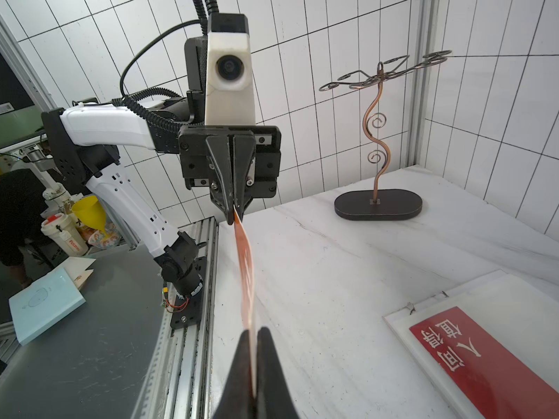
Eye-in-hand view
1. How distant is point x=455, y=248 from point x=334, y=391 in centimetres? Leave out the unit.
39.4
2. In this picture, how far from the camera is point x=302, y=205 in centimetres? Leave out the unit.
80.4
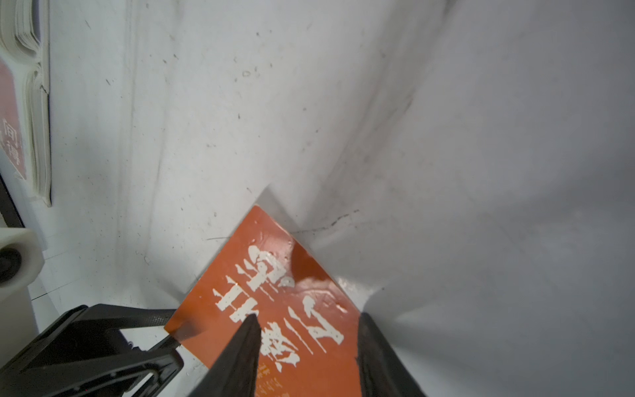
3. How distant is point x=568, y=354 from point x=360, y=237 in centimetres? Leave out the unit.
6.2
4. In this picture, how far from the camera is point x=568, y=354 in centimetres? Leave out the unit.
6.0
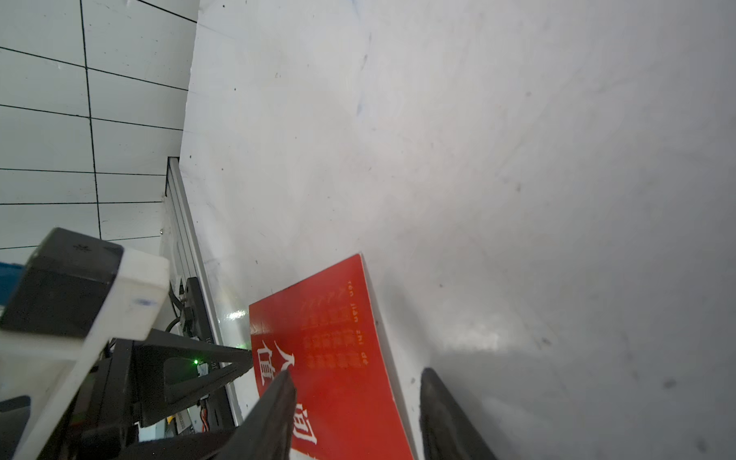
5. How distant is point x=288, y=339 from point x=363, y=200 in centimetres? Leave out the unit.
10.1
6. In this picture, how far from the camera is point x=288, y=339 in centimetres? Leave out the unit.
16.6
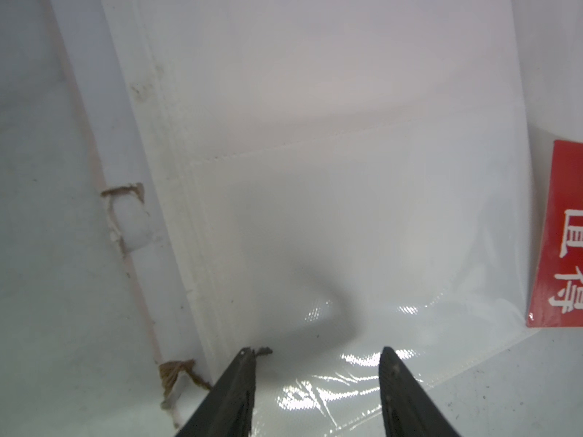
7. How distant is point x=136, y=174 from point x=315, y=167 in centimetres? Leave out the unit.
6.7
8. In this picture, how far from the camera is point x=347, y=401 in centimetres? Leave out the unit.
11.3
